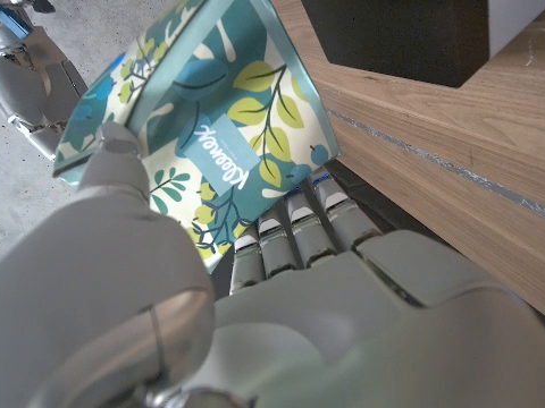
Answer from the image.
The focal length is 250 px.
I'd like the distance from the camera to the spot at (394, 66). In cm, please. The spot at (394, 66) has a depth from the camera of 19.0cm.
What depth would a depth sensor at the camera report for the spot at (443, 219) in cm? From the lens, the spot at (443, 219) is about 48.7cm away.
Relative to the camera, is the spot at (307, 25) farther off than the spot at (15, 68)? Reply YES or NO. YES
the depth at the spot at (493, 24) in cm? The spot at (493, 24) sits 13.9cm from the camera.
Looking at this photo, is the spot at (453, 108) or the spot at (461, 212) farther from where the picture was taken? Out of the spot at (453, 108) and the spot at (461, 212), the one further from the camera is the spot at (461, 212).
